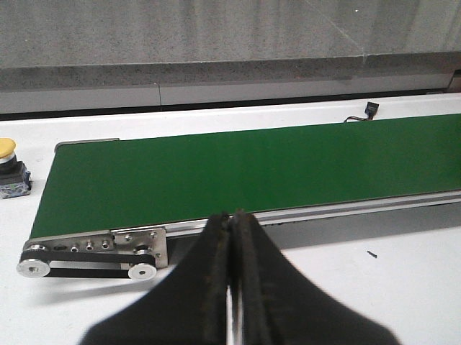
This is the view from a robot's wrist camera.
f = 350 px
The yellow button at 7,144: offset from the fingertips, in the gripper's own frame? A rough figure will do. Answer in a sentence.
It's 27 centimetres to the left, 7 centimetres down and 33 centimetres forward in the gripper's frame.
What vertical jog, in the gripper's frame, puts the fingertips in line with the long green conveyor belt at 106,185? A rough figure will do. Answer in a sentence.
You'd move 10 centimetres down.
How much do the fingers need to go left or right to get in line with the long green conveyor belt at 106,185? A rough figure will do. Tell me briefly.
About 14 centimetres to the left.
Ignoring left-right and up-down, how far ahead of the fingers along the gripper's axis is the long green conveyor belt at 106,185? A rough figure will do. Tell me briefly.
Approximately 27 centimetres.
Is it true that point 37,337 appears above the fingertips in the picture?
No.
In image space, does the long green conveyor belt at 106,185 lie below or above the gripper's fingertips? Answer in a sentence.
The long green conveyor belt at 106,185 appears above the gripper's fingertips in the image.
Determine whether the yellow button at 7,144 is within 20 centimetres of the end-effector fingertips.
no
